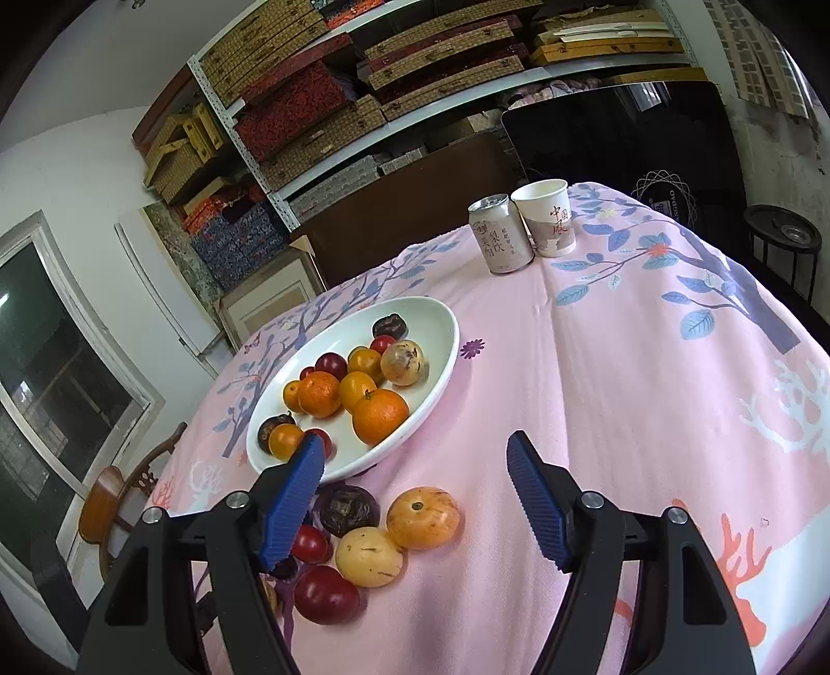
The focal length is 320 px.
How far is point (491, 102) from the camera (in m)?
0.91
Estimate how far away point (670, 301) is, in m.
0.20
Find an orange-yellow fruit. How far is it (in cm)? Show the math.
Pixel: (318, 397)
Edge pixels: (319, 371), (319, 417)
Size in the image = 417 − 371 = 46 px
True size ≈ 4.5 cm
Distance from the camera = focal length × true size / size in the image = 320 × 4.5 / 46 = 31.3 cm
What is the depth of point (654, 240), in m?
0.25
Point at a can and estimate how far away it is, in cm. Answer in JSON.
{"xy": [497, 226], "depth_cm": 34.0}
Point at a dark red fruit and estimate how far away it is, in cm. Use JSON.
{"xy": [327, 598], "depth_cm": 13.8}
